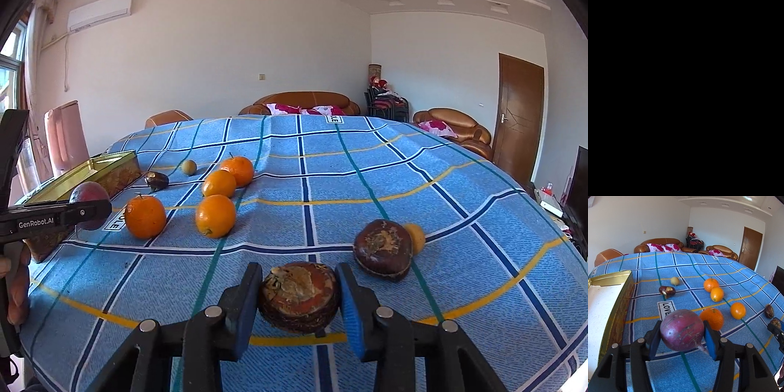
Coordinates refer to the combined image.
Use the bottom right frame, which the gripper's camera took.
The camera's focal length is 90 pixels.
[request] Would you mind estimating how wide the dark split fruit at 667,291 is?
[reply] It's about 3.9 centimeters across.
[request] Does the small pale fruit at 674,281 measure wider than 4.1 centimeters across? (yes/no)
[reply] no
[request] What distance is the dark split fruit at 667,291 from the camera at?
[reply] It's roughly 20.8 centimeters from the lens.
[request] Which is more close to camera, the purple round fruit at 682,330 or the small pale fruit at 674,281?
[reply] The purple round fruit is closer to the camera.
